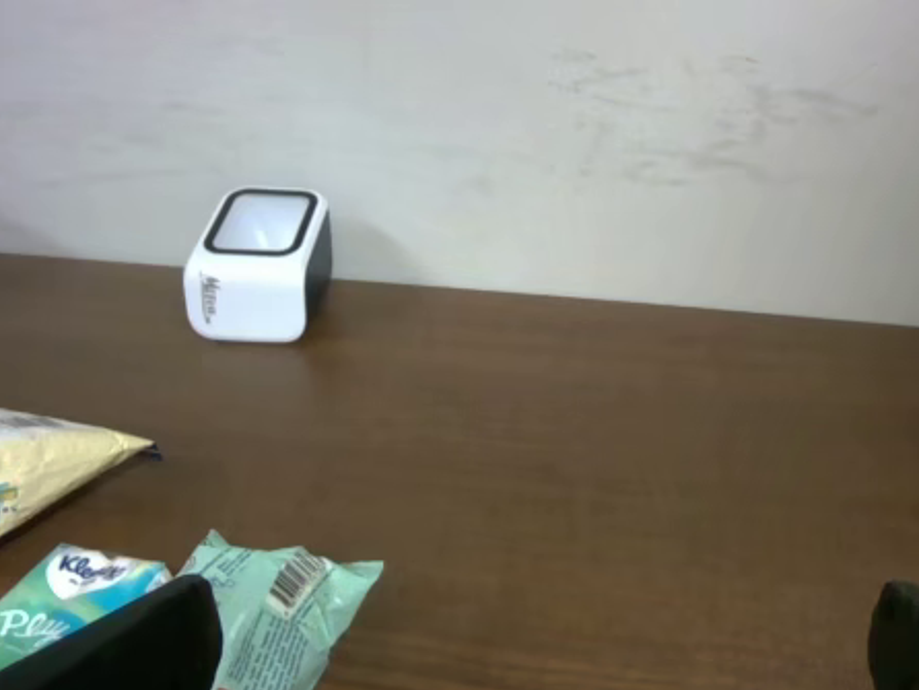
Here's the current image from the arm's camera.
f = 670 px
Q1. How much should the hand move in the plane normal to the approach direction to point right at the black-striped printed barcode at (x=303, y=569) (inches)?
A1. The gripper should go 3.8 in to the left and 4.5 in down.

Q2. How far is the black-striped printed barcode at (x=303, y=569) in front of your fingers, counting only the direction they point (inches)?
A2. 5.5 in forward.

